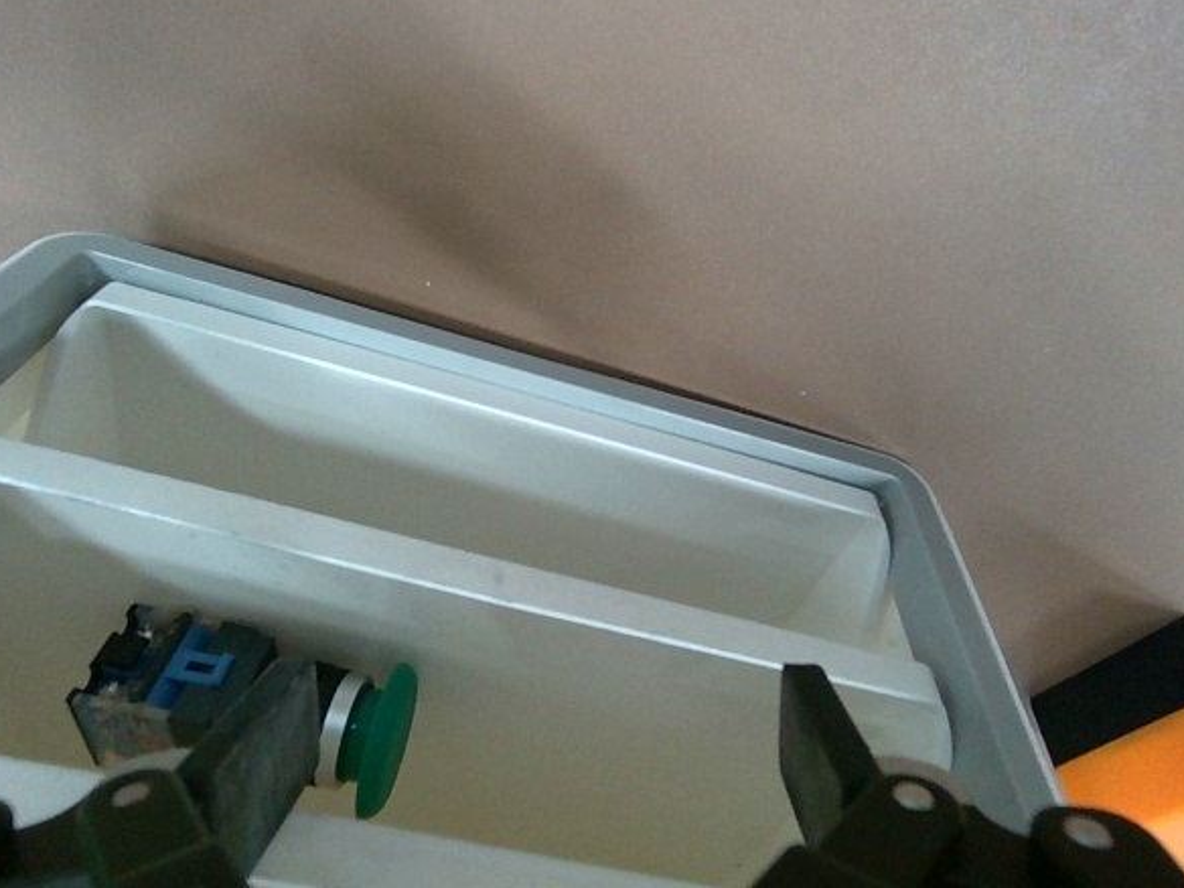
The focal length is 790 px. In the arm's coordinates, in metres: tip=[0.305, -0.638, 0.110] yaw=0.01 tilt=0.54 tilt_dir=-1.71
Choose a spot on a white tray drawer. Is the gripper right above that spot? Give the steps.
White tray drawer: at (554, 605)
Spot straight below the gripper: (566, 585)
Gap right in the picture ≈ -0.002 m
Gap up in the picture ≈ -0.004 m
Picture right, in the arm's axes = (cos(yaw), sin(yaw)) = (cos(0.01), sin(0.01)) = (1.000, 0.010)
Picture up, in the arm's axes = (-sin(yaw), cos(yaw)) = (-0.010, 1.000)
Move = gap right × picture right + gap up × picture up = -0.002 × (1.000, 0.010) + (-0.004) × (-0.010, 1.000) = (-0.002, -0.004) m
Target = tip + move = (0.305, -0.638) + (-0.002, -0.004) = (0.303, -0.642) m
Distance to move = √((-0.002)² + (-0.004)²) = 0.004 m
Lined up (within 0.02 m)? 0.004 < 0.02, so yes
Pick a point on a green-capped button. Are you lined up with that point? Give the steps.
Green-capped button: at (374, 734)
Spot straight below the gripper: (566, 585)
Gap right in the picture ≈ -0.047 m
Gap up in the picture ≈ -0.033 m
Picture right, in the arm's axes = (cos(yaw), sin(yaw)) = (cos(0.01), sin(0.01)) = (1.000, 0.010)
Picture up, in the arm's axes = (-sin(yaw), cos(yaw)) = (-0.010, 1.000)
Move = gap right × picture right + gap up × picture up = -0.047 × (1.000, 0.010) + (-0.033) × (-0.010, 1.000) = (-0.047, -0.033) m
Target = tip + move = (0.305, -0.638) + (-0.047, -0.033) = (0.258, -0.671) m
Distance to move = √((-0.047)² + (-0.033)²) = 0.057 m
Lined up (within 0.02 m)? 0.057 ≥ 0.02, so no
